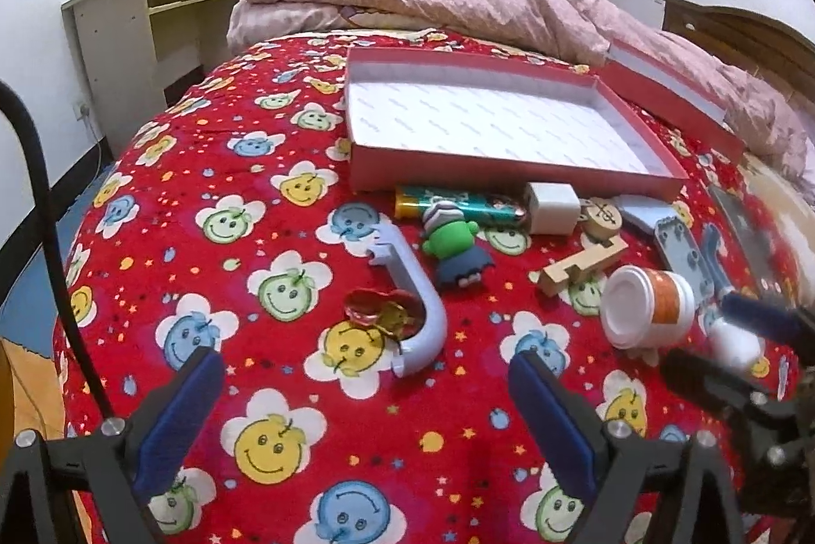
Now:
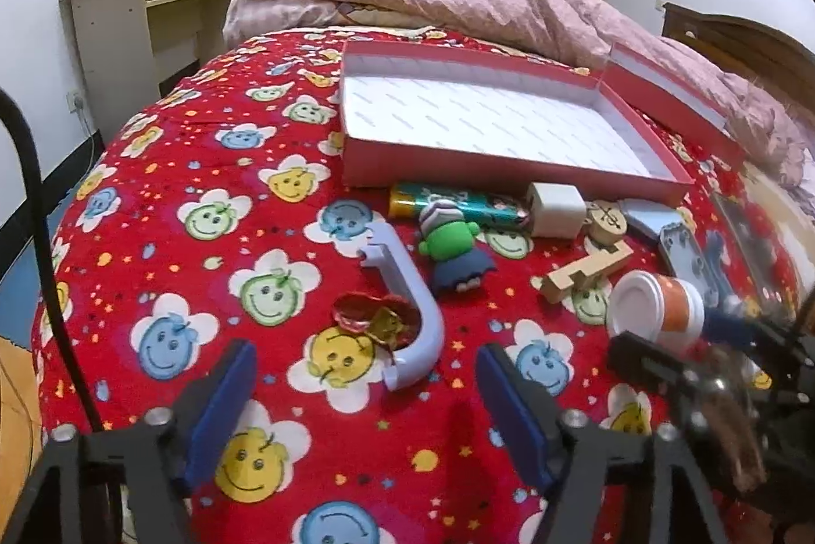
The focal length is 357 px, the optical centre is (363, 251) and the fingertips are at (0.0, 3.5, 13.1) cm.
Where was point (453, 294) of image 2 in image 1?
[456, 288]
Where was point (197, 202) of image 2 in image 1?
[213, 208]
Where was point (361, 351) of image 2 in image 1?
[371, 342]
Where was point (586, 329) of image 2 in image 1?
[581, 319]
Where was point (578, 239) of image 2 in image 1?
[574, 235]
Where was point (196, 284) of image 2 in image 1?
[216, 285]
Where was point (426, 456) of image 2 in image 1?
[432, 438]
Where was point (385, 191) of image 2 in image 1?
[390, 193]
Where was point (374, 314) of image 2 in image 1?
[382, 308]
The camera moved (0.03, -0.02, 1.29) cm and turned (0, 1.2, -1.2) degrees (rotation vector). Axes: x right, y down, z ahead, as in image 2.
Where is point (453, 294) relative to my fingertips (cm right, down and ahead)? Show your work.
Match in image 1: (456, 288)
Lens distortion: small
Without the rotation = (456, 288) rotated by (0, -1.2, 1.2) degrees = (447, 290)
Disparity in x = 447 - 453 = -6 px, too small to triangulate
Depth ≈ 15.7 cm
Right of the camera = (x - centre x) * depth / focal length = (453 - 363) * 15.7 / 357 = 4.0 cm
Down from the camera = (y - centre y) * depth / focal length = (294 - 251) * 15.7 / 357 = 1.9 cm
Offset = (right, down, depth) - fingertips = (4.0, 1.9, 15.7) - (0.0, 3.5, 13.1) = (4.0, -1.6, 2.6) cm
Between the fingers? no
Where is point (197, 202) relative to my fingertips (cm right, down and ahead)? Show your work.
Match in image 1: (213, 208)
Lens distortion: small
Without the rotation = (213, 208) rotated by (0, -1.2, 1.2) degrees = (205, 204)
Disparity in x = 205 - 197 = 8 px, too small to triangulate
Depth ≈ 18.2 cm
Right of the camera ≈ -9.2 cm
Down from the camera ≈ -2.7 cm
Offset = (right, down, depth) - fingertips = (-9.2, -2.7, 18.2) - (0.0, 3.5, 13.1) = (-9.2, -6.2, 5.1) cm
Between the fingers? no
